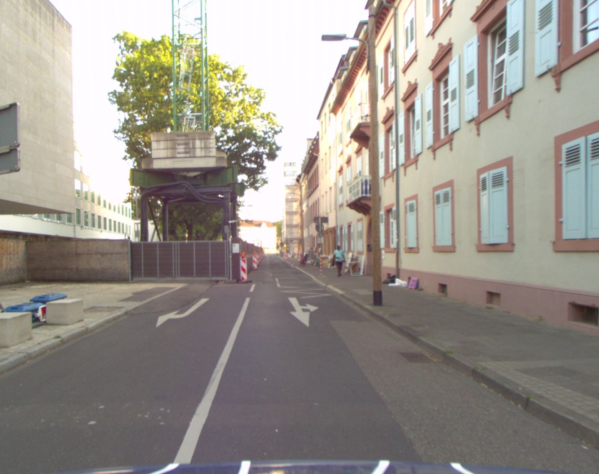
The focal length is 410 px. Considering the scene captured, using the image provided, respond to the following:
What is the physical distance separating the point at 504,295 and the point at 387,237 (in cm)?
897

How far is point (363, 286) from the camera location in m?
16.8

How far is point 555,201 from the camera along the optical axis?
7860 millimetres

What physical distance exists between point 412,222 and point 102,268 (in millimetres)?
13914

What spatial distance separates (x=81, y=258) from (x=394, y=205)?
47.1 ft

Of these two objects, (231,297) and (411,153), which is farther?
(411,153)

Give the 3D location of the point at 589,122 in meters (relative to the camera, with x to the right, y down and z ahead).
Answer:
(4.43, -1.75, 7.15)

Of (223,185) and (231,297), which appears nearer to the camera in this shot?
(231,297)

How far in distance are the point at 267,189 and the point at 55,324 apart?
146 feet

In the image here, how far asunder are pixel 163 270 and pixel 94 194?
1542 inches

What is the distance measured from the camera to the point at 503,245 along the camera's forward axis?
934 cm

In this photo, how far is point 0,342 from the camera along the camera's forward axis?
18.8 feet

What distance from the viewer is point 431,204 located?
1331 cm

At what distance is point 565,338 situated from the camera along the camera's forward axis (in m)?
7.30

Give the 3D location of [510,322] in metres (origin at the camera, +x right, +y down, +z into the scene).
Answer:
(4.18, 1.75, 8.88)

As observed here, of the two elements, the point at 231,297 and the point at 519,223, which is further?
the point at 231,297

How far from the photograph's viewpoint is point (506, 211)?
9292 mm

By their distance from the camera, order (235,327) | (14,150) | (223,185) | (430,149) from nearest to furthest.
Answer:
(14,150), (235,327), (430,149), (223,185)

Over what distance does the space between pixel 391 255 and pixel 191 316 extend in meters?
9.96

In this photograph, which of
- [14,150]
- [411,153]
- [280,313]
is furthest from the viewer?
[411,153]

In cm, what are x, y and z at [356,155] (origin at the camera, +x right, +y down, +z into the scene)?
(302, -460, 2431)

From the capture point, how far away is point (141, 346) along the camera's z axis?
22.9 ft

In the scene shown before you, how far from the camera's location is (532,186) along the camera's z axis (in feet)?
27.9
